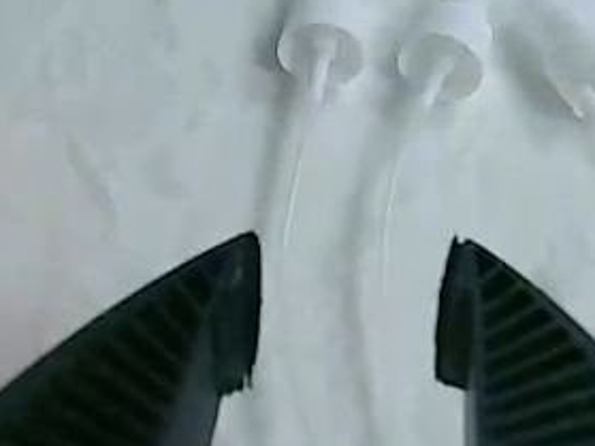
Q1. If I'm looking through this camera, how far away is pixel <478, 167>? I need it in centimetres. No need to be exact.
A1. 26 cm

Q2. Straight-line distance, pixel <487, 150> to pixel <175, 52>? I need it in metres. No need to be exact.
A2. 0.09 m

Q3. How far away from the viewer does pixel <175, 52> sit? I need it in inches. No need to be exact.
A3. 10 in

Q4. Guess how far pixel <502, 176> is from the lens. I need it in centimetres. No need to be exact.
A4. 26 cm

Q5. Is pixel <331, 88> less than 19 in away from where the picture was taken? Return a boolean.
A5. True

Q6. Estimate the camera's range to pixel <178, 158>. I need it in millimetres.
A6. 245 mm

